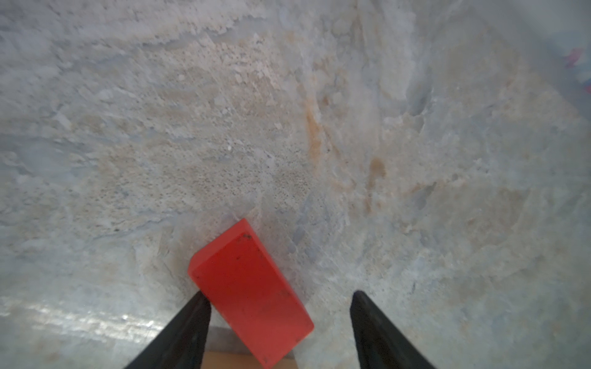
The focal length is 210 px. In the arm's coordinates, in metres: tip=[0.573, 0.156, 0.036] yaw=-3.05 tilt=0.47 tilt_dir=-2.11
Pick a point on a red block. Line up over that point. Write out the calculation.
Red block: pixel (235, 272)
Where the gripper would land: (284, 302)
Error right in the image ≈ -0.022 m
Error up in the image ≈ 0.017 m
Image right, in the arm's axes = (cos(yaw), sin(yaw)) = (cos(-3.05), sin(-3.05)) = (-0.996, -0.091)
Image up, in the arm's axes = (-sin(yaw), cos(yaw)) = (0.091, -0.996)
Move = error right × image right + error up × image up = -0.022 × (-0.996, -0.091) + 0.017 × (0.091, -0.996) = (0.023, -0.015) m
Target = tip + move = (0.573, 0.156) + (0.023, -0.015) = (0.596, 0.141) m
Length of the move = √(0.023² + (-0.015)²) = 0.027 m
Lined up to begin with (within 0.02 m)? 0.027 ≥ 0.02, so no
